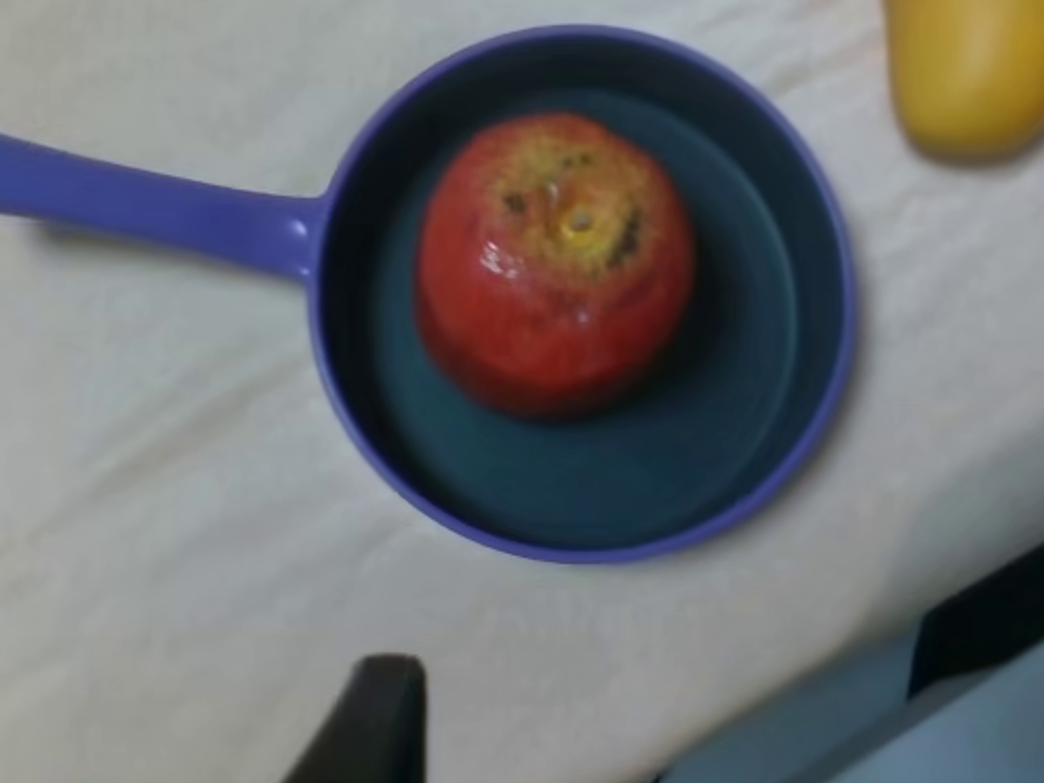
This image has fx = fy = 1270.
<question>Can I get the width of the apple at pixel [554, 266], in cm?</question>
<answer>approximately 7cm</answer>
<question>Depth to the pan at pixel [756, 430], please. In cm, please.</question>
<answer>approximately 35cm</answer>
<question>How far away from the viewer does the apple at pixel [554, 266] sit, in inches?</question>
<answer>approximately 12in</answer>
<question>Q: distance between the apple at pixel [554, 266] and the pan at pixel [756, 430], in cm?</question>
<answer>approximately 9cm</answer>
